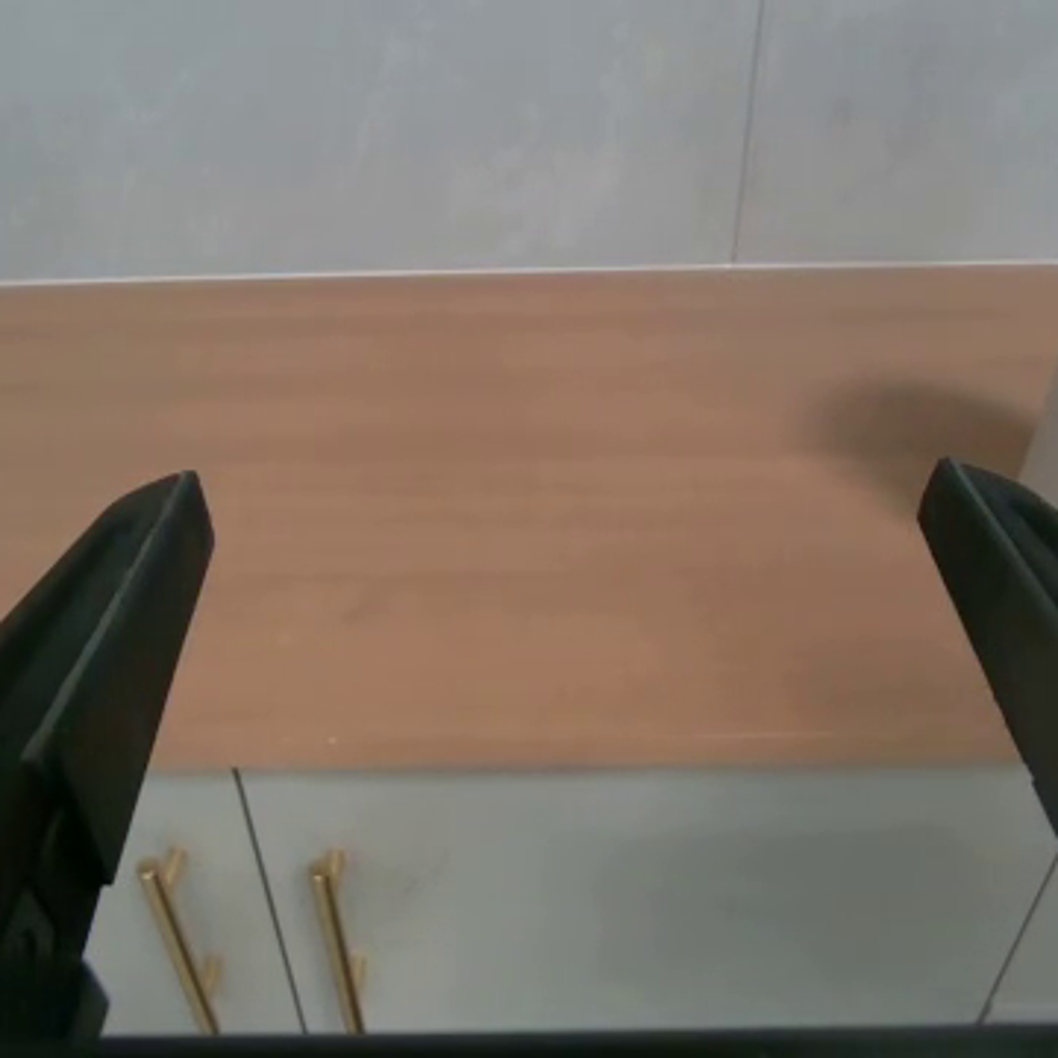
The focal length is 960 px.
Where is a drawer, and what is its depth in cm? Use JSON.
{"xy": [609, 897], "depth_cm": 44.5}
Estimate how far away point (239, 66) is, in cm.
75.4
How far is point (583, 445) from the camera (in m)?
0.571
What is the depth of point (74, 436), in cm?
59.2
